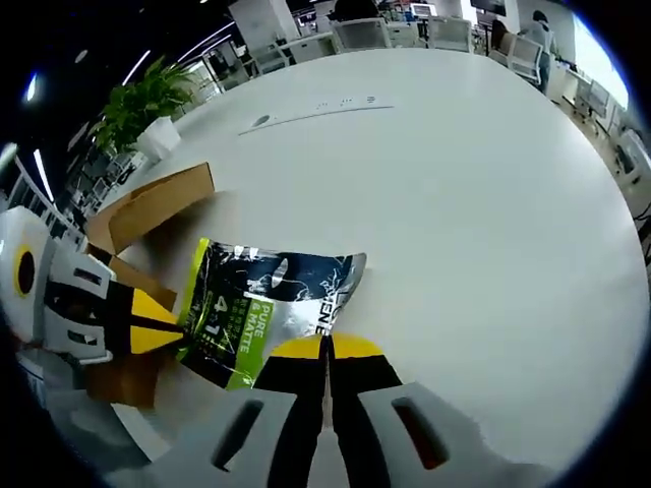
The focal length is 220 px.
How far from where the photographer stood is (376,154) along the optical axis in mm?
215

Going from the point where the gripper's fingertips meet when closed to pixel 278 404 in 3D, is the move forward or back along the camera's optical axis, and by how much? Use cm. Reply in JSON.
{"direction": "back", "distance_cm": 7.5}

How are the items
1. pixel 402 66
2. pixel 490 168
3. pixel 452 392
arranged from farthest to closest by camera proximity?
pixel 402 66 > pixel 490 168 > pixel 452 392

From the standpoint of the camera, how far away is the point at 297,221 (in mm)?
195

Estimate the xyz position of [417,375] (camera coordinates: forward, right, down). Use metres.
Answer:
(0.106, 0.057, 0.084)

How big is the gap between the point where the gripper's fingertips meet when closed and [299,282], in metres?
0.047

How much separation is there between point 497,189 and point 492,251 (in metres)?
0.071

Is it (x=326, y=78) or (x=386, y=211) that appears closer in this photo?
(x=386, y=211)

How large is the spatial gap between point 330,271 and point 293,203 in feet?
0.295

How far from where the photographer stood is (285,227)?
0.196 m

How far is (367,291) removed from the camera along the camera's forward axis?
145 millimetres

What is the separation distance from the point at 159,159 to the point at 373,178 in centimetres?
71.5

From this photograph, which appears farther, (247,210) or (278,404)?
(247,210)

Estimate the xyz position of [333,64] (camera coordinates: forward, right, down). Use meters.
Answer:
(0.504, 0.021, -0.552)

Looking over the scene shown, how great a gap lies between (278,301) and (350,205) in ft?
0.333

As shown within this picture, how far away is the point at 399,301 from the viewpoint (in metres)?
0.135

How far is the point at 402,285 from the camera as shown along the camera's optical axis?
140mm

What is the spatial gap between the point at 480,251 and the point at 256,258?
0.592ft

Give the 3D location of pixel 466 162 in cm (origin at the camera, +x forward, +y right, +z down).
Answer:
(17.7, 14.5, -8.1)

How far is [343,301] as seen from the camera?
0.452 feet

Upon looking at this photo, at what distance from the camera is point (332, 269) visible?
15.1cm

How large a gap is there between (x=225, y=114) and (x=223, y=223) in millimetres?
483

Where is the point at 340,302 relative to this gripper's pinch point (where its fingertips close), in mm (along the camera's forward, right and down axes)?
(10, -2, -15)

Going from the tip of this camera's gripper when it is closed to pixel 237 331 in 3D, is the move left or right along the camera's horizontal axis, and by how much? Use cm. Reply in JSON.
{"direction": "left", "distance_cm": 7.9}

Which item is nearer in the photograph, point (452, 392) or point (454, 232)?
point (452, 392)

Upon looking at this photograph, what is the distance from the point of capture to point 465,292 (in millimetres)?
122

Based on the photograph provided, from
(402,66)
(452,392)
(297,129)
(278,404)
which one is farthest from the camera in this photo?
(402,66)
